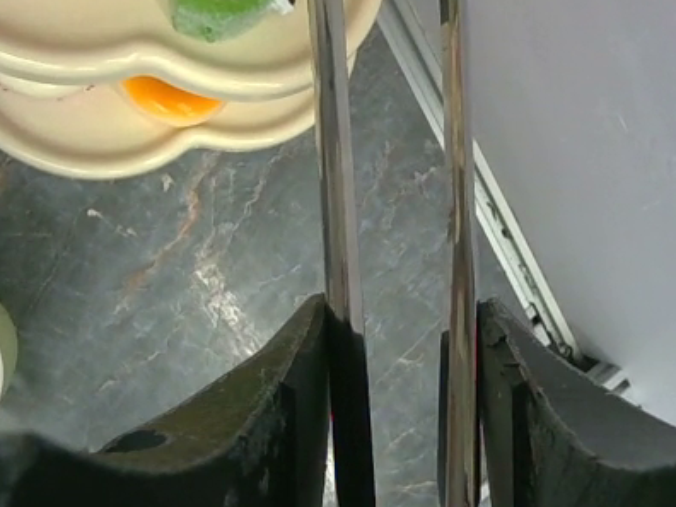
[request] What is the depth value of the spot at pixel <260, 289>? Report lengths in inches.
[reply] approx. 18.4 inches
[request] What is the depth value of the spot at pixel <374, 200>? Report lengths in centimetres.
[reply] approx. 48.7 centimetres
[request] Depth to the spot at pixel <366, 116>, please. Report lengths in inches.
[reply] approx. 18.9 inches
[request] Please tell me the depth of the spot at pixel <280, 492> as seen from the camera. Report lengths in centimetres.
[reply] approx. 8.7 centimetres
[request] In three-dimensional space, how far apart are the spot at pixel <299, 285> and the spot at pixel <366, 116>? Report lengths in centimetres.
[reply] approx. 13.0 centimetres
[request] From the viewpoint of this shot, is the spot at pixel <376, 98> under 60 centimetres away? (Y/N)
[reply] Y
